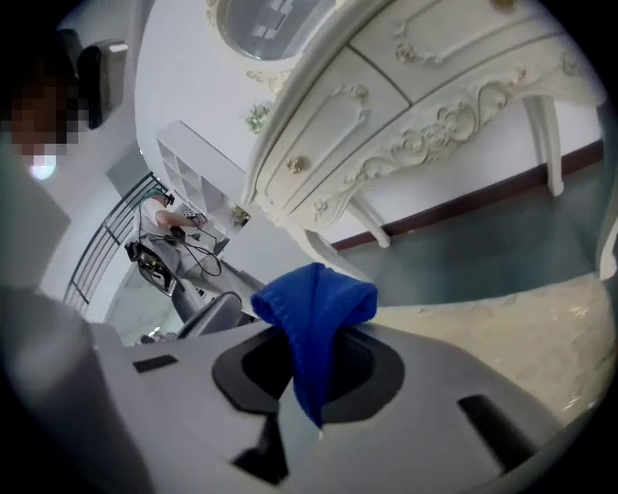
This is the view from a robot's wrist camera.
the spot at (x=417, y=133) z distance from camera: 144 mm
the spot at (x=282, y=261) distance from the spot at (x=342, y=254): 506 mm
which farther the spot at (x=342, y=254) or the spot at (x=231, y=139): the spot at (x=342, y=254)
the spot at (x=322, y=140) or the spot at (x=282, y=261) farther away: the spot at (x=282, y=261)
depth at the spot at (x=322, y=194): 302 mm
